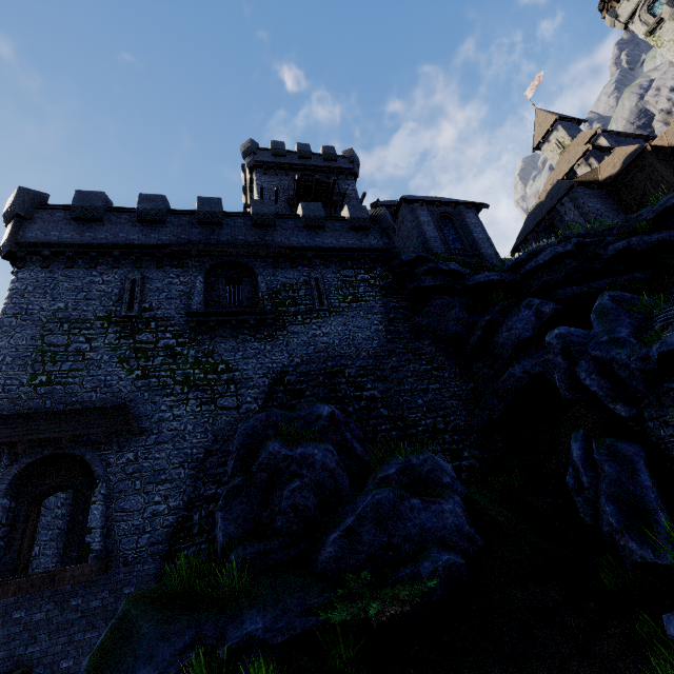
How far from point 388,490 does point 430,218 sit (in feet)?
64.9

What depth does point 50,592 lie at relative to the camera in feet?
35.2

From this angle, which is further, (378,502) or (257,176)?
(257,176)

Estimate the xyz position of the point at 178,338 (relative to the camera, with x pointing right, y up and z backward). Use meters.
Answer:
(-7.48, -0.07, -15.91)

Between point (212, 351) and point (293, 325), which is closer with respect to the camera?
point (212, 351)

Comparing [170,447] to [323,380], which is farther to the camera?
[323,380]

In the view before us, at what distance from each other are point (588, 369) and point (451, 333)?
24.7 feet

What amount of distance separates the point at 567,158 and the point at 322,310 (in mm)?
30911

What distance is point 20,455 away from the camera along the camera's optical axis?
40.8 ft

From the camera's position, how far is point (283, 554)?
29.7ft

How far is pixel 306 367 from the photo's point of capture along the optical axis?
1627 centimetres

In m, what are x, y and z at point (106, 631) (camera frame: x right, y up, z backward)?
(-5.38, -6.89, -7.88)

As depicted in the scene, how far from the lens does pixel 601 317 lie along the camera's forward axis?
38.5 feet

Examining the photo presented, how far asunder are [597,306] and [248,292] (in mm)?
15737

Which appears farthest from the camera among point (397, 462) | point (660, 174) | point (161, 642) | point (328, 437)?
point (660, 174)

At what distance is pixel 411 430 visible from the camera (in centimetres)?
1515

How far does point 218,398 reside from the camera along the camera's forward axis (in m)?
14.9

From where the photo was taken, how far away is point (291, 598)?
7797 millimetres

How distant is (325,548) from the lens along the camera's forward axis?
8.75 m

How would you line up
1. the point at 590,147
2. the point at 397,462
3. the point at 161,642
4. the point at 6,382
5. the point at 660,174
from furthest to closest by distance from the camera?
1. the point at 590,147
2. the point at 660,174
3. the point at 6,382
4. the point at 397,462
5. the point at 161,642

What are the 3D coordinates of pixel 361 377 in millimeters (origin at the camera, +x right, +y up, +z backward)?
(1207, -1978, -16438)

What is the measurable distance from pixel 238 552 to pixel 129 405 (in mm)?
8348

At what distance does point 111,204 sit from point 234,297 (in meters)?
8.47
